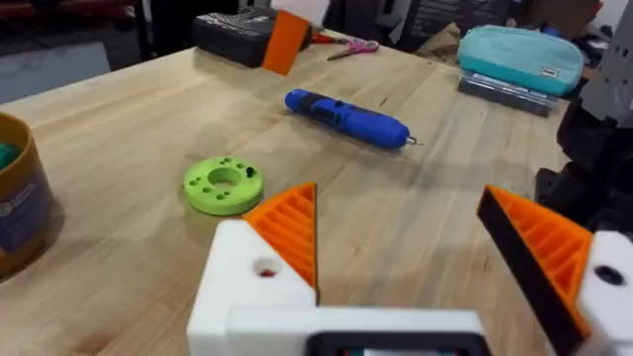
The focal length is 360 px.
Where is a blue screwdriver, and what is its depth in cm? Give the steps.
Location: (346, 118)
Endpoints: (285, 98), (416, 142)
Size in the image = √((416 − 285)² + (142 − 98)²) = 138 px
True size ≈ 21.8 cm
Distance from the camera = focal length × true size / size in the image = 360 × 21.8 / 138 = 56.9 cm
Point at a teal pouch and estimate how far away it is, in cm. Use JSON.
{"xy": [514, 59], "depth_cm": 74.0}
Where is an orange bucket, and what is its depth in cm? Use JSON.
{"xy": [20, 202], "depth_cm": 28.0}
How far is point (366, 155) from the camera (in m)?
0.524
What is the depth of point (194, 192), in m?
0.384
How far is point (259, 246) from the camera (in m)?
0.140
